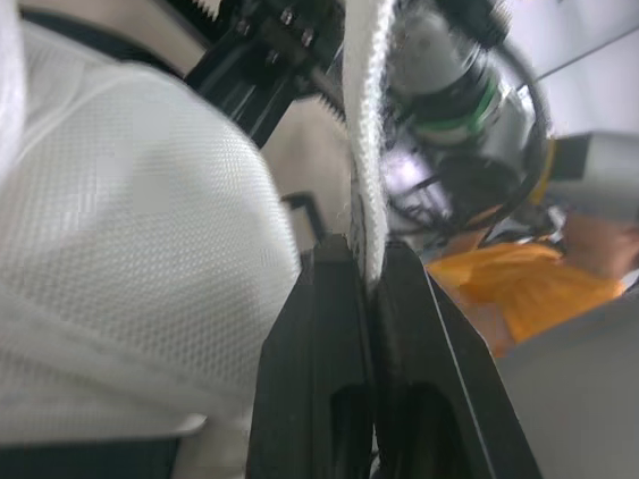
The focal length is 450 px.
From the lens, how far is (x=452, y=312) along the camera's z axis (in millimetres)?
68

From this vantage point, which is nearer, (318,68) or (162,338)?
(162,338)

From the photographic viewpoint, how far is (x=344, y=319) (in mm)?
64

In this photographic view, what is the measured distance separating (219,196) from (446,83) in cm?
14.1

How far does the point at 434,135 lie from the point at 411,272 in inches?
7.11

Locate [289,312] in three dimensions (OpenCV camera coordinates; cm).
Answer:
(-0.4, 1.1, 6.8)

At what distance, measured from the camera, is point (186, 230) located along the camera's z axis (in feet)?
0.30

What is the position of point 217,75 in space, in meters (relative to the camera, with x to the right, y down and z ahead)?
(-0.035, -0.057, 0.152)

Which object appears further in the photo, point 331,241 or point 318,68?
point 318,68

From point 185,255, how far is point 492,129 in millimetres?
196

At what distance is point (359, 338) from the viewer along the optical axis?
0.06 m

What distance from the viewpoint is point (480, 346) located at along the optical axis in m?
0.06

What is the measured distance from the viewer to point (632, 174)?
11.90 inches

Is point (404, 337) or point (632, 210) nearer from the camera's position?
point (404, 337)

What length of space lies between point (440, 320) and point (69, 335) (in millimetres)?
56

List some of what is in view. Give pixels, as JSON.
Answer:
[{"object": "white strap", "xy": [364, 128]}]

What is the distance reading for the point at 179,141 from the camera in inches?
4.19

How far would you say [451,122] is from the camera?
0.23 m
